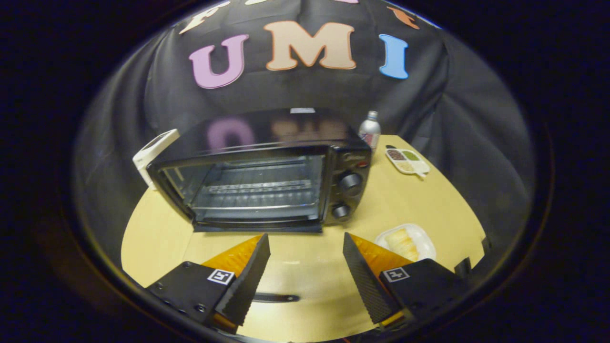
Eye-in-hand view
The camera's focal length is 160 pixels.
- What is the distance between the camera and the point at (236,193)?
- Roughly 338 mm
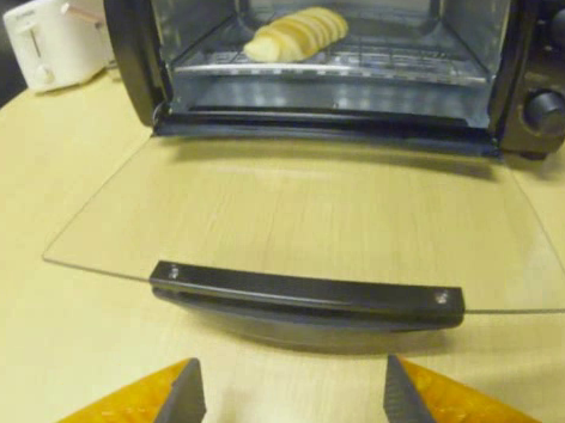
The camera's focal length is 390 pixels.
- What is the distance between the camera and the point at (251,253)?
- Roughly 239 mm
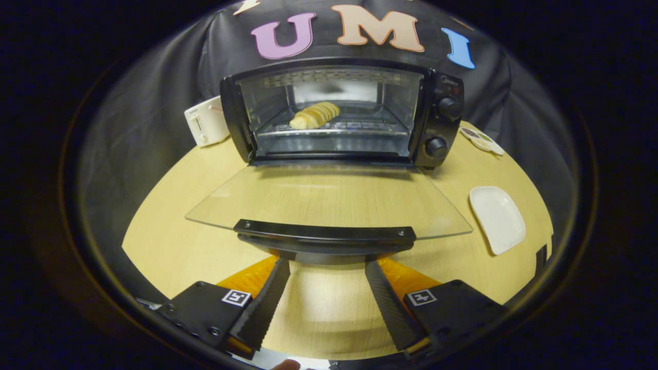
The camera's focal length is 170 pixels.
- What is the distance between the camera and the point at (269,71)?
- Roughly 150 mm
